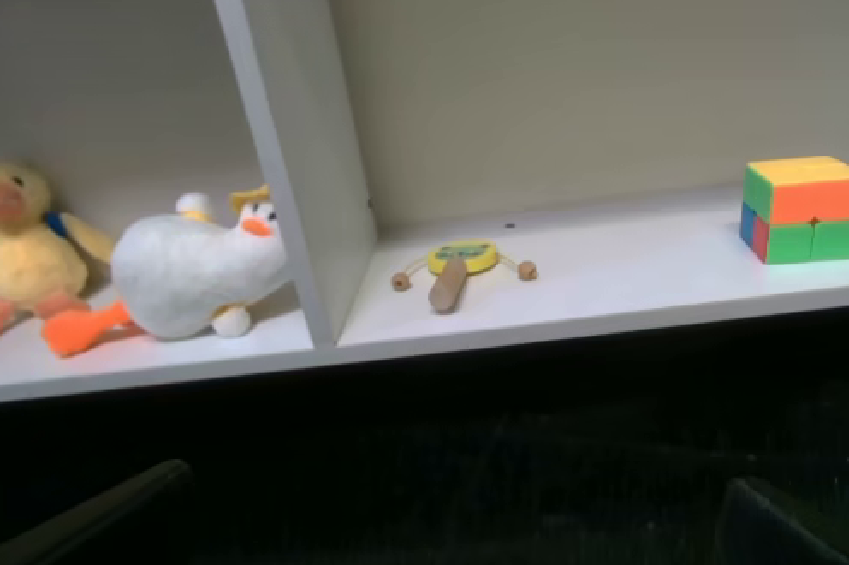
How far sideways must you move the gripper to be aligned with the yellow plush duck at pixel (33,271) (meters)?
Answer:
left: 0.323 meters
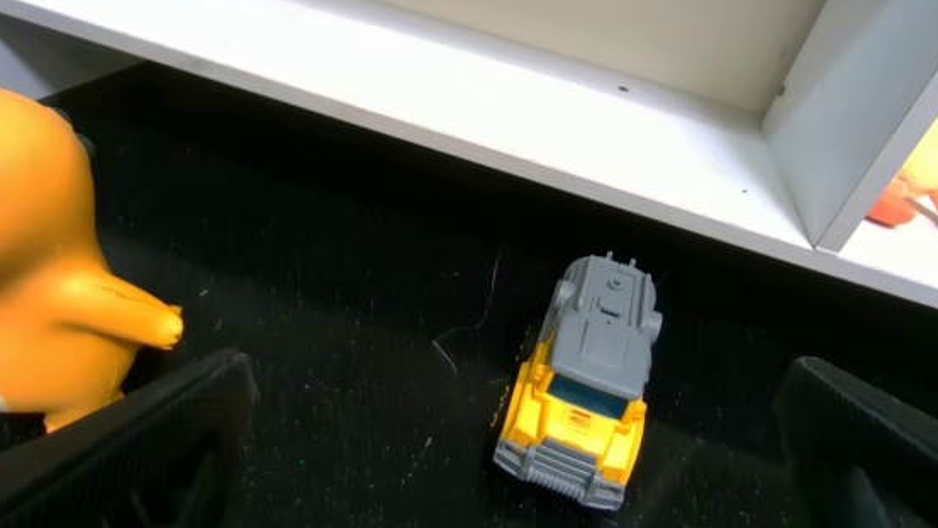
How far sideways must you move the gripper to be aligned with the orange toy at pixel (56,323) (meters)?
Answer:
left: 0.154 meters
